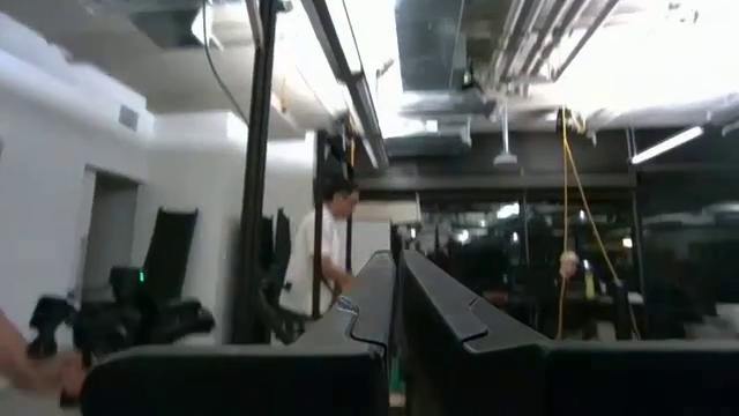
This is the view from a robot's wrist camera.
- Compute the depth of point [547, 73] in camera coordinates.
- 344 cm
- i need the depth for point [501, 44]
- 307 cm
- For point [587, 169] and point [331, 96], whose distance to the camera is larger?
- point [587, 169]
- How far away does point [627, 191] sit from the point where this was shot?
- 413 cm
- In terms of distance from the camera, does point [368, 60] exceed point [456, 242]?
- no
